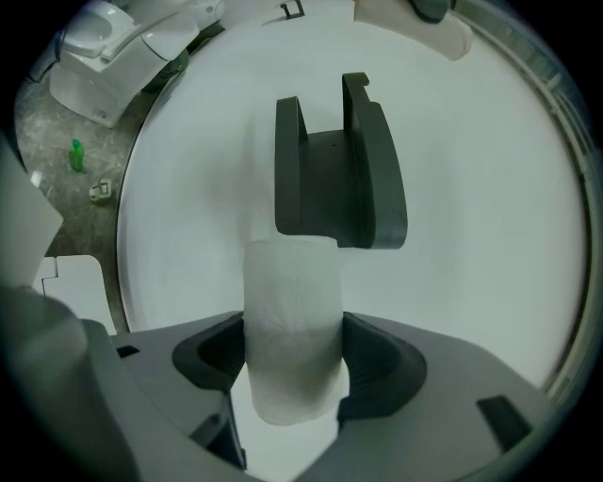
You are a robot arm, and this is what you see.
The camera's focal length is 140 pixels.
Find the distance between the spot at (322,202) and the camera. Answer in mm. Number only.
169
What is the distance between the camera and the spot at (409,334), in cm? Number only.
5.5
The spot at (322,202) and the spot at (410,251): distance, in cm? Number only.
12.3
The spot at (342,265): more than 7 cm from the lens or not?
yes
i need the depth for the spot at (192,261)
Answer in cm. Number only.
23.5
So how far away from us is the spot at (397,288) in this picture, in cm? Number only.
14.9
